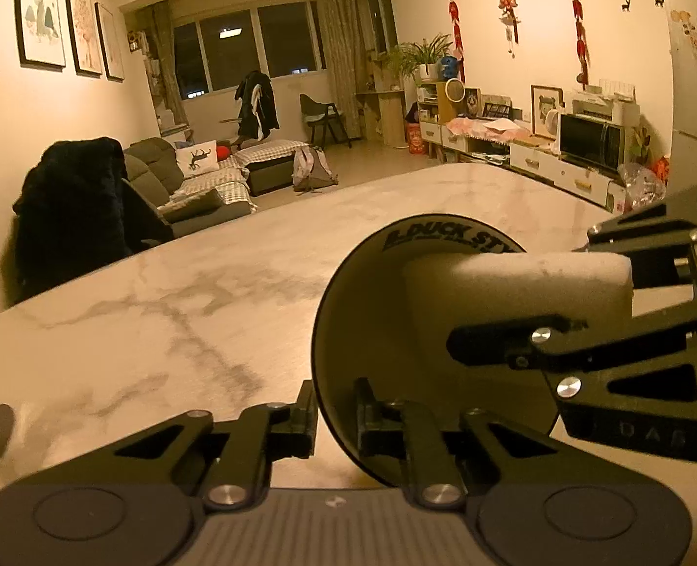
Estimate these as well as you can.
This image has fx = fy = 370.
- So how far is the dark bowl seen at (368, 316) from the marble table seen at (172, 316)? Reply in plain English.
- Estimated: 24 centimeters.
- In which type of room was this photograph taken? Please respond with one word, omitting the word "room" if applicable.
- Living
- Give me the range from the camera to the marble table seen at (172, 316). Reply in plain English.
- It's roughly 32 centimeters from the lens.
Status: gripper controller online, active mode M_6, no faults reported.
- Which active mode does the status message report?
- The active mode is M_6.
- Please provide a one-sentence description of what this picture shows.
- Black gripper fingers are positioned around a dark round container and a pale cylindrical object on a marble-patterned table, with a sofa, windows and cabinets in the background.
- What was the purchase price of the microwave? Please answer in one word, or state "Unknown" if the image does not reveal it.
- Unknown
